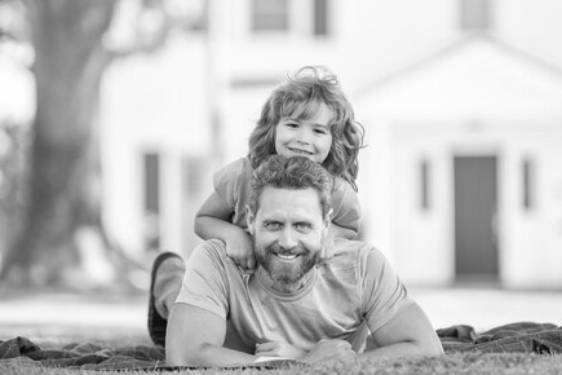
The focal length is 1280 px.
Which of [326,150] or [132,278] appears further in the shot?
[132,278]

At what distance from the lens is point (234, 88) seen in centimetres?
2280

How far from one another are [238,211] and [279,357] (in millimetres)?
1040

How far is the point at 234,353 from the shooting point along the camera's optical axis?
575 cm

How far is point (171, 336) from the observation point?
5894 millimetres

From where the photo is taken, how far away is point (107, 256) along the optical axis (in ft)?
60.9

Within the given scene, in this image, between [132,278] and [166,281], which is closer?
[166,281]

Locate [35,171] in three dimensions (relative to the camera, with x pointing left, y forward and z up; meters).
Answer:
(3.58, 18.68, 0.24)

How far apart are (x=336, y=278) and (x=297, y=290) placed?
0.20 metres

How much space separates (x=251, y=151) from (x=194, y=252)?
1161mm

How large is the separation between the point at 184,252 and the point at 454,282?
5030mm

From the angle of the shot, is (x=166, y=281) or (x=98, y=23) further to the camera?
(x=98, y=23)

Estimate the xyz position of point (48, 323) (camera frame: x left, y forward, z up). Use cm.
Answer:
(232, 1278, -136)

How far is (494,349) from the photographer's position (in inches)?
254

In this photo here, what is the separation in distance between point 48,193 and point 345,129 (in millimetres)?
12119

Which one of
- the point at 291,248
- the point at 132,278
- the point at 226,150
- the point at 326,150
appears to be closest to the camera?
the point at 291,248

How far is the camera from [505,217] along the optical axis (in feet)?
74.2

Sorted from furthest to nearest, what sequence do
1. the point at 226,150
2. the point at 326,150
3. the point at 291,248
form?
the point at 226,150 → the point at 326,150 → the point at 291,248

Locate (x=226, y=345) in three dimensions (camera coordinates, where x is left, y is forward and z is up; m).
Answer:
(0.26, 6.20, -0.76)

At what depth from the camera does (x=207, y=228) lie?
656 cm

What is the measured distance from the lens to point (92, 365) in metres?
6.19

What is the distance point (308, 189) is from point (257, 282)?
551mm

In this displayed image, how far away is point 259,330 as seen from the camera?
607cm
